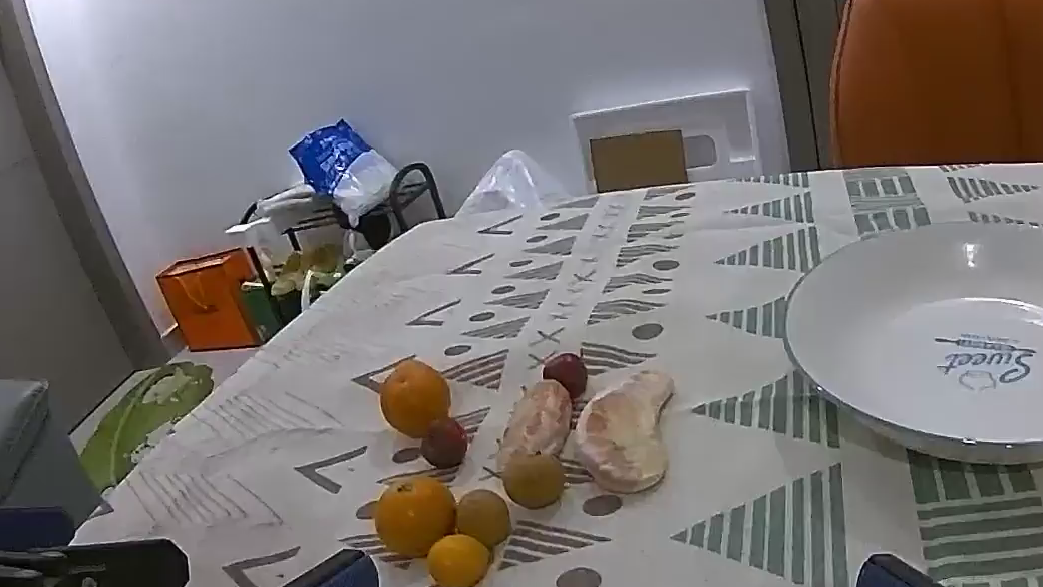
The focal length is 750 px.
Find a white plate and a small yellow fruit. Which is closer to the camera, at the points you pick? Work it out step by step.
White plate: at (979, 342), depth ~ 36.1 cm
Small yellow fruit: at (482, 510), depth ~ 32.6 cm
Depths: 32.6 < 36.1
Answer: small yellow fruit
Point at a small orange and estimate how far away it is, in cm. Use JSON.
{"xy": [416, 510], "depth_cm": 32.4}
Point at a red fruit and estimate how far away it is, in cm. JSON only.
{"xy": [567, 369], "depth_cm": 41.2}
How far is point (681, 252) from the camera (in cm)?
53.5
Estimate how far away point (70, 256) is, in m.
2.265
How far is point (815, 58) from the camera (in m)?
1.623
